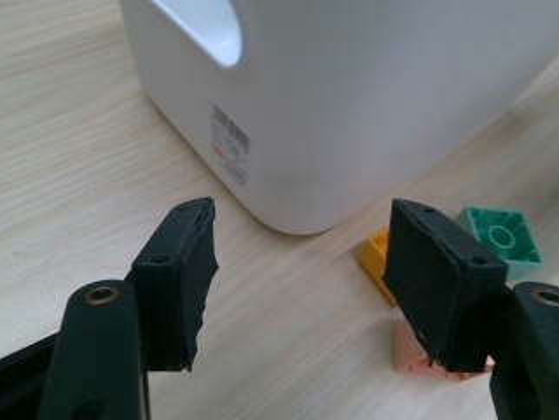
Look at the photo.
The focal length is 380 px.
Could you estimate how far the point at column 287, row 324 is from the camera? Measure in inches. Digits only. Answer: 6.9
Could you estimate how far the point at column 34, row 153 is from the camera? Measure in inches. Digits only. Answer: 8.2
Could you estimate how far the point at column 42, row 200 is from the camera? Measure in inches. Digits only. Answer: 7.6
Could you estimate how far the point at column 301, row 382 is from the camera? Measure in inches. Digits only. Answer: 6.4
